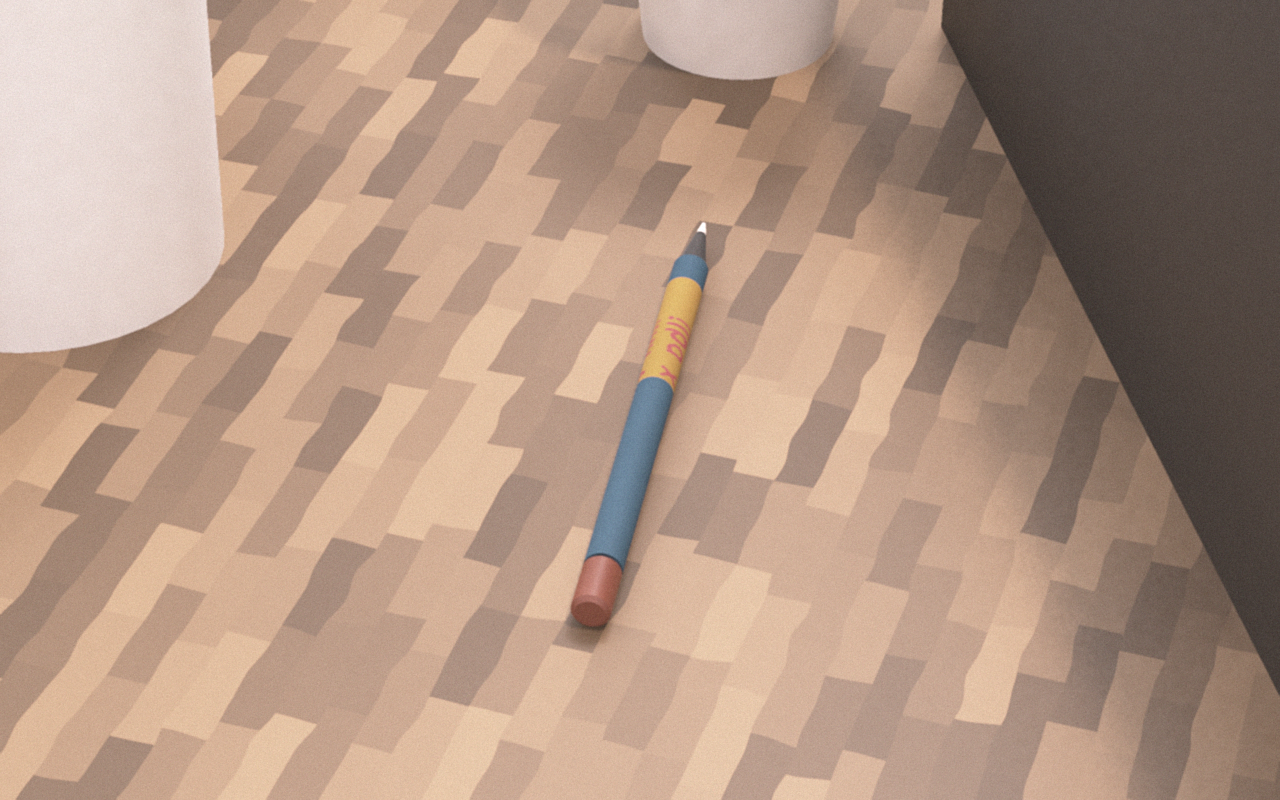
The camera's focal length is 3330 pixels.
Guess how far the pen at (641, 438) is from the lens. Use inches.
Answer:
28.0
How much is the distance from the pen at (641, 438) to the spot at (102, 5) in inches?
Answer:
5.8
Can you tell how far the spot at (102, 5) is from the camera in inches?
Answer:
27.8
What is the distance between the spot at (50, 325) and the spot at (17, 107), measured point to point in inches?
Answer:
2.2
